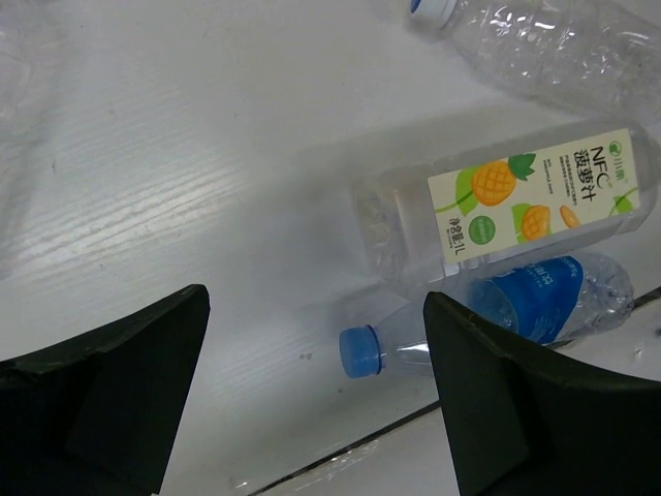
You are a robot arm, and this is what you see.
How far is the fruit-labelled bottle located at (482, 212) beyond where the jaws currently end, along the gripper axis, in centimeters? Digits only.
8.3
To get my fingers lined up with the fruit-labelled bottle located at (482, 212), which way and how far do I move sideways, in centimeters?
9.2 right
